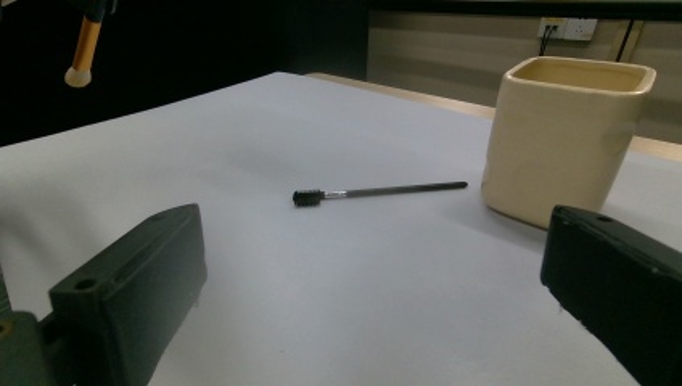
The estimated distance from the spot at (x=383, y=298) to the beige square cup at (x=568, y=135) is 16cm.
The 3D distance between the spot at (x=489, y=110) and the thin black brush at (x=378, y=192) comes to 33cm.
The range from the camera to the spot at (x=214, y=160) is 40cm.
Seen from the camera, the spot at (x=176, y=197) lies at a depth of 34cm.
